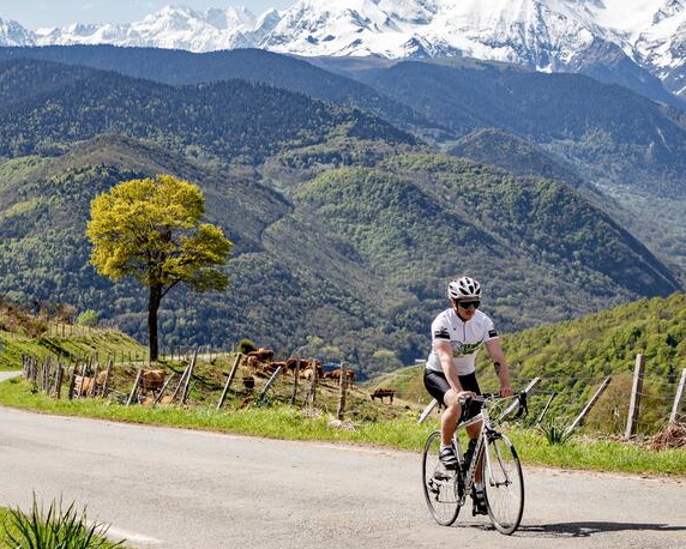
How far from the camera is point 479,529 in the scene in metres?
9.72

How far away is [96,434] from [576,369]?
187 feet

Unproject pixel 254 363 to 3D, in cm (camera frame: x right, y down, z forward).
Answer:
(-494, 500, 5501)

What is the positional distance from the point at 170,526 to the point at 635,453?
21.8 ft

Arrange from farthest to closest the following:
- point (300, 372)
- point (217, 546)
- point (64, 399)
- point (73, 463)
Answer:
point (300, 372) > point (64, 399) > point (73, 463) > point (217, 546)

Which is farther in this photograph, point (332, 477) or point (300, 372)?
point (300, 372)

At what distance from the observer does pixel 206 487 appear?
1247 cm

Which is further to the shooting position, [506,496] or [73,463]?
[73,463]

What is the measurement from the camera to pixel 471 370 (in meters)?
10.3

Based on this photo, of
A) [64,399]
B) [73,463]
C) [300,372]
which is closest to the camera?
[73,463]

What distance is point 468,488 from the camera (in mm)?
9800

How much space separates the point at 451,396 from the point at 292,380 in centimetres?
4245

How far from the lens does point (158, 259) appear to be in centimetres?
6049

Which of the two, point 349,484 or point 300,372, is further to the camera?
point 300,372

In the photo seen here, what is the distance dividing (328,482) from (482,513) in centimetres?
312

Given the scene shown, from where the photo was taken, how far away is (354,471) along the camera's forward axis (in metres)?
13.4

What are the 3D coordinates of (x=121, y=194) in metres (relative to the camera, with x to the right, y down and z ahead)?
(-13.76, -4.95, 60.71)

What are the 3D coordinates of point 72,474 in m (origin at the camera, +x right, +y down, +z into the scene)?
(-3.88, 2.87, 13.97)

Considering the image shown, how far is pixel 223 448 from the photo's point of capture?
16.5 meters

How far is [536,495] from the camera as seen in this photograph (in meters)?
11.1

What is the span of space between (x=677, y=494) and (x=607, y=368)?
5897 centimetres

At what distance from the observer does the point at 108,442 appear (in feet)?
58.9

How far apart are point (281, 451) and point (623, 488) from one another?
20.2ft
